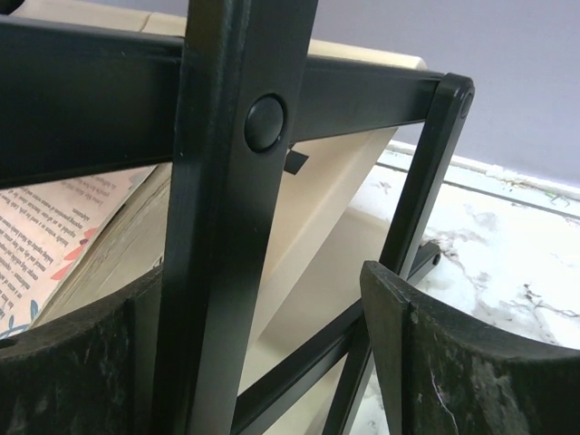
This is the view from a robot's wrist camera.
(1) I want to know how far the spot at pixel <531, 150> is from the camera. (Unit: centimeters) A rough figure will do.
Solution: Roughly 38 cm from the viewpoint.
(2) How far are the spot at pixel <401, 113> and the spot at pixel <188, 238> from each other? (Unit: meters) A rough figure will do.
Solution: That's roughly 0.10 m.
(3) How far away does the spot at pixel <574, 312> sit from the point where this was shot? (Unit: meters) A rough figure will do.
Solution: It's about 0.32 m away.
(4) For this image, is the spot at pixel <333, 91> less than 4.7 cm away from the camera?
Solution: no
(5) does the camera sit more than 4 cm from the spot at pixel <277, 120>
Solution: yes
